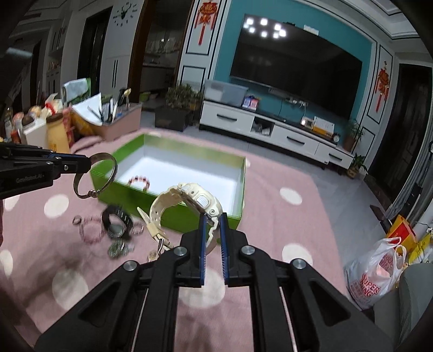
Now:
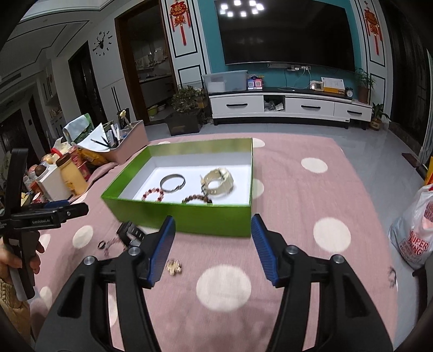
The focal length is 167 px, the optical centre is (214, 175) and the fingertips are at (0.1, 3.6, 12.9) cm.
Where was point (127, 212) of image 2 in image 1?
[110, 193]
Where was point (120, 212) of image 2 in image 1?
[102, 191]
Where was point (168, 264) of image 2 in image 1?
[150, 255]
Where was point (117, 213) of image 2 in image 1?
[99, 191]
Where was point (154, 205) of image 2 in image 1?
[140, 194]
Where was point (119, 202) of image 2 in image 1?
[103, 180]
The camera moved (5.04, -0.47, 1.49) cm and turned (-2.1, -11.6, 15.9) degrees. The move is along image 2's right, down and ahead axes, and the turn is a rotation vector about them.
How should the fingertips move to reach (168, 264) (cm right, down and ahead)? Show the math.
Match in image 1: (150, 255)
Lens distortion: noticeable, but triangulation still works here
Without the rotation = (150, 255) rotated by (2.1, 11.6, -15.9) degrees = (208, 254)
Shift in x = 208 - 168 = 40 px
Pixels from centre = 208 - 214 = -6 px
Depth = (focal length * move right - pixels from centre * move ahead) / shift = (167 * 5.04 - (-6) * 1.49) / 40 = (841.68 - (-8.94)) / 40 = 850.62 / 40 = 21.3 cm
Right of the camera ≈ -6.6 cm
Down from the camera ≈ 12.9 cm
Offset = (right, down, depth) - fingertips = (-6.6, 12.9, 21.3) - (0.1, 3.6, 12.9) = (-6.7, 9.3, 8.4) cm
Between the fingers? no
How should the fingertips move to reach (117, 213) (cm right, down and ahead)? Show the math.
Match in image 1: (99, 191)
Lens distortion: noticeable, but triangulation still works here
Without the rotation = (99, 191) rotated by (2.1, 11.6, -15.9) degrees = (150, 207)
Shift in x = 150 - 117 = 33 px
Pixels from centre = 150 - 214 = -64 px
Depth = (focal length * move right - pixels from centre * move ahead) / shift = (167 * 5.04 - (-64) * 1.49) / 33 = (841.68 - (-95.36)) / 33 = 937.04 / 33 = 28.4 cm
Right of the camera ≈ -19.0 cm
Down from the camera ≈ 7.4 cm
Offset = (right, down, depth) - fingertips = (-19.0, 7.4, 28.4) - (0.1, 3.6, 12.9) = (-19.1, 3.8, 15.5) cm
Between the fingers? no
